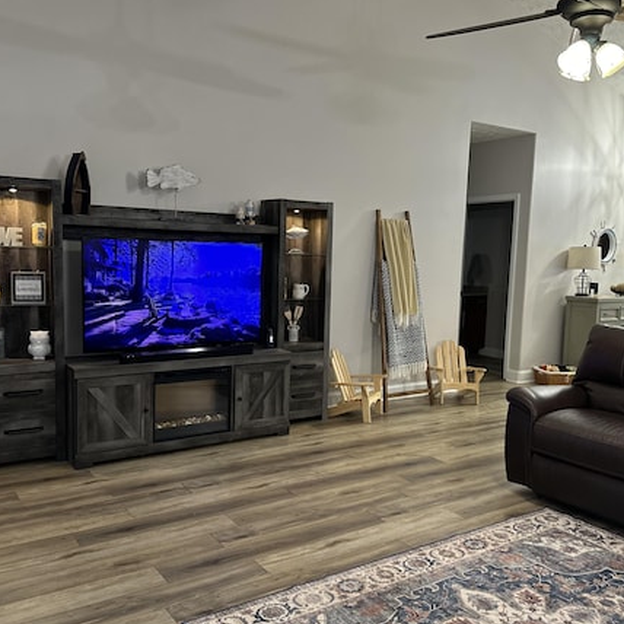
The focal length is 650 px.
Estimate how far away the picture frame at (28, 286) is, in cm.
417.2
